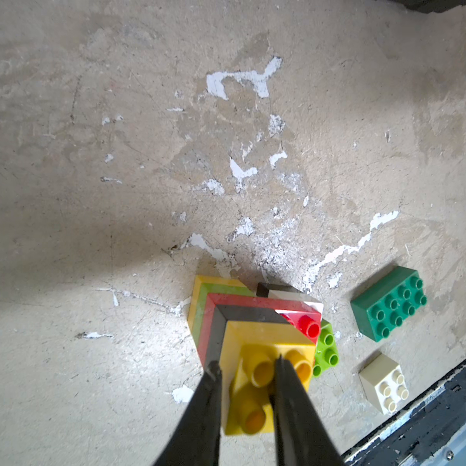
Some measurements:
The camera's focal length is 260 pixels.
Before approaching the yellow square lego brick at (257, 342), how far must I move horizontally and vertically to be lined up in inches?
0.1 right / 0.5 up
